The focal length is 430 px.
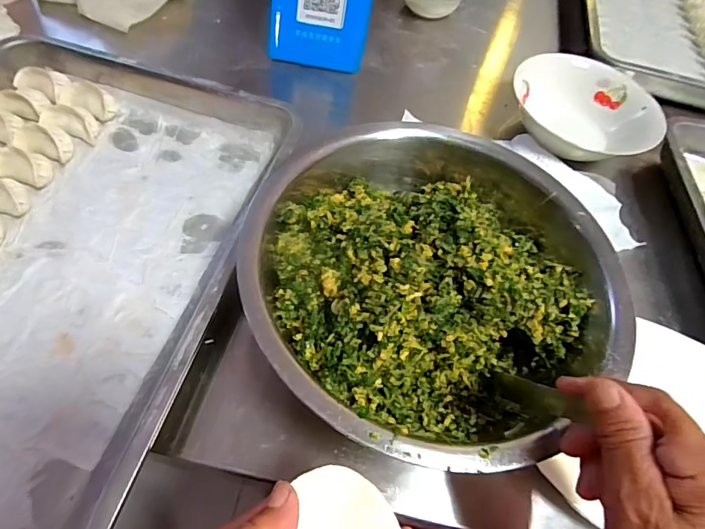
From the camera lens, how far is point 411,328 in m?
0.294

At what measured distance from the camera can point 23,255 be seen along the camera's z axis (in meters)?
0.357

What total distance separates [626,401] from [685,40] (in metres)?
0.772

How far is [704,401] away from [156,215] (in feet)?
1.687

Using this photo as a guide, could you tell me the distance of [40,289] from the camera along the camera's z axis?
0.344 metres

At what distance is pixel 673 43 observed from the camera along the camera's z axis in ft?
2.325

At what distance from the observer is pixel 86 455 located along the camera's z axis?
29.1 centimetres

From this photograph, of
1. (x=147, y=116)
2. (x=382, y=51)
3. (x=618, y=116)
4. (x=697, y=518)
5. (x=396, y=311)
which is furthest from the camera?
(x=382, y=51)

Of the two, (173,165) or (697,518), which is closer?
(697,518)

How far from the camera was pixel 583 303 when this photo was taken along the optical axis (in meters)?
0.344

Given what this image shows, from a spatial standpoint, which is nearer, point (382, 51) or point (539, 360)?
point (539, 360)

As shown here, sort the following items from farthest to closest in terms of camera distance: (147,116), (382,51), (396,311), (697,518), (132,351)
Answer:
(382,51) → (147,116) → (132,351) → (396,311) → (697,518)

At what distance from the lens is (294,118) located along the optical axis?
0.432 meters

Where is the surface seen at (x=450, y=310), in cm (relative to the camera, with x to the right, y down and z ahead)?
(6.8, 3.2, 30.7)

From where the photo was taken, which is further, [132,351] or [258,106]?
[258,106]

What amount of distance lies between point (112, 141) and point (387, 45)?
392 mm

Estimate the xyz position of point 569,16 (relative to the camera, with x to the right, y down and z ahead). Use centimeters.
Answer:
(33.8, -38.7, 69.7)

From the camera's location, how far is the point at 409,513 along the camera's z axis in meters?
0.316

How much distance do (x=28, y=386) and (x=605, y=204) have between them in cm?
56.5

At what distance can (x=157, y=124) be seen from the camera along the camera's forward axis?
1.524 ft

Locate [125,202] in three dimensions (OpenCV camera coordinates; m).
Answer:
(-0.220, -0.060, 0.404)

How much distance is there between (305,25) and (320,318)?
1.327 feet

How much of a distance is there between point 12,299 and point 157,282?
4.45 inches
